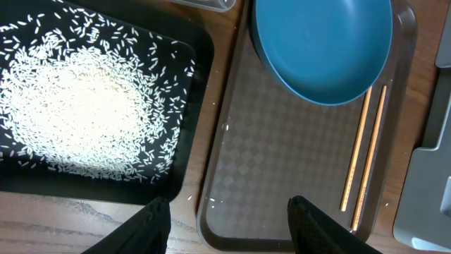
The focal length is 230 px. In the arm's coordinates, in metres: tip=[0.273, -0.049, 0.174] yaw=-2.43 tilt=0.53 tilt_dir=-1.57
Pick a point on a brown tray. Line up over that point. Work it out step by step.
Brown tray: pixel (282, 148)
Going straight down, the gripper lands at: (170, 146)
Error right in the image ≈ 0.151 m
Error up in the image ≈ -0.009 m
Image right, in the arm's axes = (cos(yaw), sin(yaw)) = (cos(-2.43), sin(-2.43)) = (-0.757, -0.653)
Image up, in the arm's axes = (-sin(yaw), cos(yaw)) = (0.653, -0.757)
Move = error right * image right + error up * image up = 0.151 * (-0.757, -0.653) + (-0.009) * (0.653, -0.757) = (-0.120, -0.092) m
Goal = tip + move = (0.273, -0.049) + (-0.120, -0.092) = (0.153, -0.141) m
Distance to move = sqrt((-0.120)^2 + (-0.092)^2) = 0.151 m
Lined up to begin with (within 0.02 m)? 0.151 >= 0.02, so no
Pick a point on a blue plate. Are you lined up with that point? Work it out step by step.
Blue plate: pixel (323, 38)
Going straight down, the gripper lands at: (170, 146)
Error right in the image ≈ 0.208 m
Error up in the image ≈ 0.144 m
Image right, in the arm's axes = (cos(yaw), sin(yaw)) = (cos(-2.43), sin(-2.43)) = (-0.757, -0.653)
Image up, in the arm's axes = (-sin(yaw), cos(yaw)) = (0.653, -0.757)
Move = error right * image right + error up * image up = 0.208 * (-0.757, -0.653) + 0.144 * (0.653, -0.757) = (-0.063, -0.245) m
Goal = tip + move = (0.273, -0.049) + (-0.063, -0.245) = (0.210, -0.294) m
Distance to move = sqrt((-0.063)^2 + (-0.245)^2) = 0.253 m
Lined up (within 0.02 m)? 0.253 >= 0.02, so no
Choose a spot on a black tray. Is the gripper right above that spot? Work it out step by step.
Black tray: pixel (39, 180)
Going straight down, the gripper lands at: (170, 146)
Error right in the image ≈ -0.123 m
Error up in the image ≈ -0.026 m
Image right, in the arm's axes = (cos(yaw), sin(yaw)) = (cos(-2.43), sin(-2.43)) = (-0.757, -0.653)
Image up, in the arm's axes = (-sin(yaw), cos(yaw)) = (0.653, -0.757)
Move = error right * image right + error up * image up = -0.123 * (-0.757, -0.653) + (-0.026) * (0.653, -0.757) = (0.076, 0.100) m
Goal = tip + move = (0.273, -0.049) + (0.076, 0.100) = (0.349, 0.051) m
Distance to move = sqrt(0.076^2 + 0.100^2) = 0.126 m
Lined up (within 0.02 m)? 0.126 >= 0.02, so no
